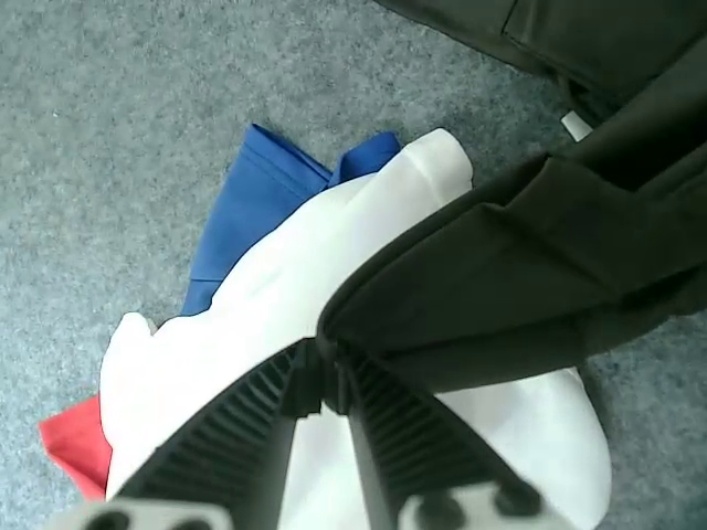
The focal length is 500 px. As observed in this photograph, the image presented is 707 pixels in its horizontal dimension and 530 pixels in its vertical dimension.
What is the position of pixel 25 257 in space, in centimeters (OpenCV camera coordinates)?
(-22.9, -0.6, 35.2)

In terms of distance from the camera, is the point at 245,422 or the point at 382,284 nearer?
the point at 245,422

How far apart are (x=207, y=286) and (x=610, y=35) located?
22.1cm

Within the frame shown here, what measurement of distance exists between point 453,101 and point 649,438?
0.17 metres

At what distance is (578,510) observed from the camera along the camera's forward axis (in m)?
0.19

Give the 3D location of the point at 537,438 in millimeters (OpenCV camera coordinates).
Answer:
(74, 69, 201)

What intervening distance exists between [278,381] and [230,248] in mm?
164

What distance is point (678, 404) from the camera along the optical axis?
206 mm

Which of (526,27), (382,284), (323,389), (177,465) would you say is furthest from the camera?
(526,27)

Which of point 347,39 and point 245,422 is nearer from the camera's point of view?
point 245,422

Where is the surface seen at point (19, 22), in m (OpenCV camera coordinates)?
(-0.243, -0.179, 0.362)

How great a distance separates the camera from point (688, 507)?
204 mm

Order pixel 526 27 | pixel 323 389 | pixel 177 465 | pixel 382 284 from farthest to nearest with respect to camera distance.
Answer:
pixel 526 27, pixel 382 284, pixel 323 389, pixel 177 465

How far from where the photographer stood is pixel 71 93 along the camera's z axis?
0.34 metres

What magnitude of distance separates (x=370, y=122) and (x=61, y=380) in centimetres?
26.8

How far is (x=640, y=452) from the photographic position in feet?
0.69

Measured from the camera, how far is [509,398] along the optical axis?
20.3 centimetres

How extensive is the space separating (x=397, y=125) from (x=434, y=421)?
0.603 feet

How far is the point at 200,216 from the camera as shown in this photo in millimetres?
296

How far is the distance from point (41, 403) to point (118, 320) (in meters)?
0.09

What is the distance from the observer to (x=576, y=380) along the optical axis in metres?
0.20

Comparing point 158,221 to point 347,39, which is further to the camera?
point 158,221

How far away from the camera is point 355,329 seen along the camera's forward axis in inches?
5.99
